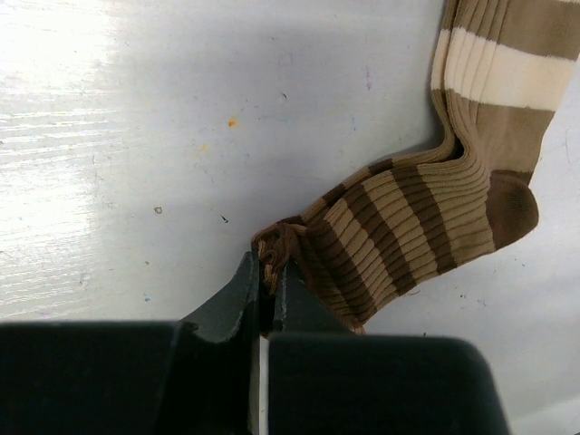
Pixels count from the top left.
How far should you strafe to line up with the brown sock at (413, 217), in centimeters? right: 6.3cm
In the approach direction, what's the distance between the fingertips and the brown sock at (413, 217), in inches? roughly 1.0in
